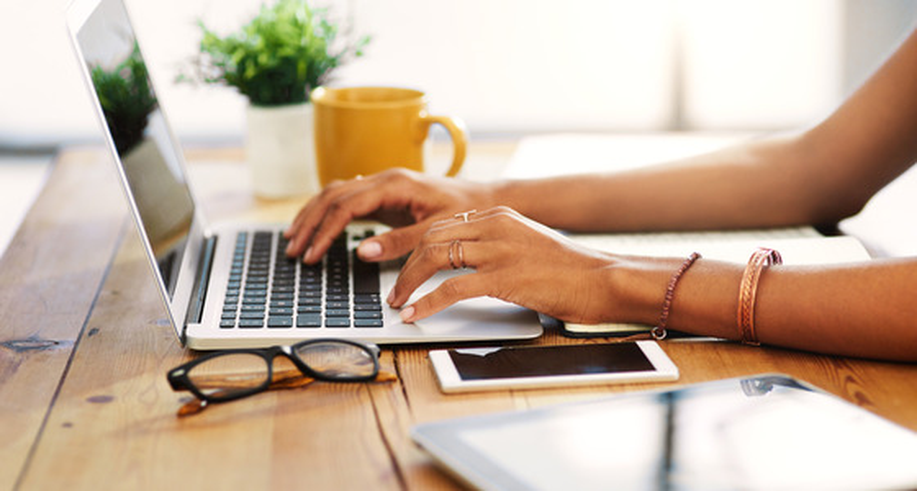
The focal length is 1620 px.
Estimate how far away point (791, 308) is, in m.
0.978
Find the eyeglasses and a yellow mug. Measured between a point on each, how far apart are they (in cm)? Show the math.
Eyeglasses: pixel (262, 373), depth ≈ 94.2 cm
Yellow mug: pixel (375, 131), depth ≈ 126.6 cm
Difference in the image plane ≈ 17.1 cm
Depth difference = 126.6 − 94.2 = 32.4 cm
Total distance = √(difference in the image plane² + depth difference²) = √(17.1² + 32.4²) = 36.6 cm
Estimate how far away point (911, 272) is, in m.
0.965
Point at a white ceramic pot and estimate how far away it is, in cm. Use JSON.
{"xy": [282, 149], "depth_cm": 132.9}
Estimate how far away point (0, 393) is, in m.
0.955
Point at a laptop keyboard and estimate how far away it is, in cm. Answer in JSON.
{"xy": [298, 288], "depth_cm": 107.5}
